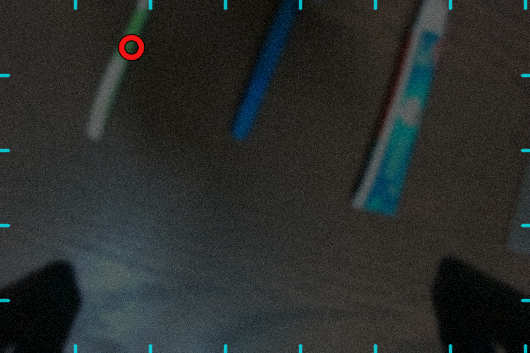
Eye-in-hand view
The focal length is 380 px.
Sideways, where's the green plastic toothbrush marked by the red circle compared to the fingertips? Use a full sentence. The arm's lateral step to align the jaws with the green plastic toothbrush marked by the red circle is 2.7 in left.
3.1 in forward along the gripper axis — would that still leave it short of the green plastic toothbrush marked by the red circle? Yes.
